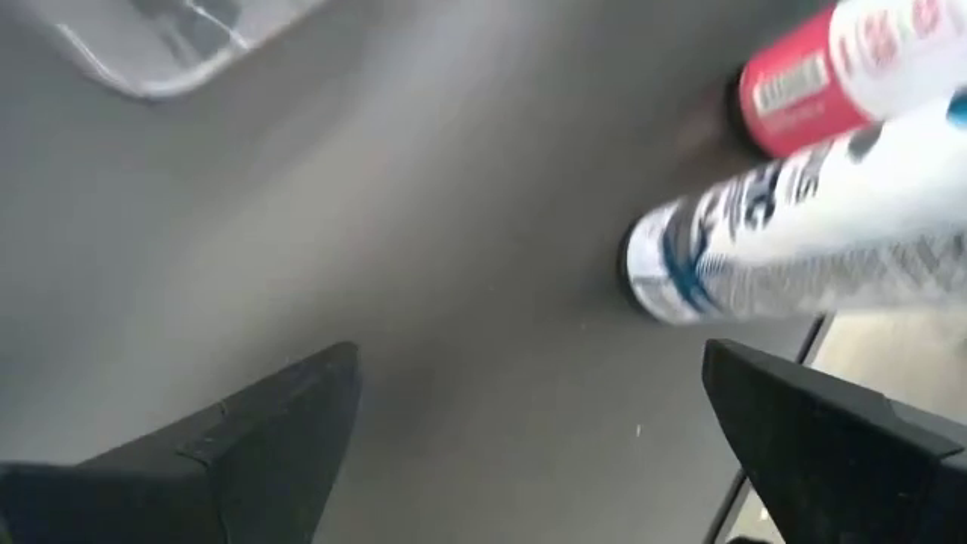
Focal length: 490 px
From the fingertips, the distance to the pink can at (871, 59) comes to 0.212 m.
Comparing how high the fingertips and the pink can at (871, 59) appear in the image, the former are lower.
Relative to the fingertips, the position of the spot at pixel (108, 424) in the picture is lower.
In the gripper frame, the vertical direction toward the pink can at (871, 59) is up.
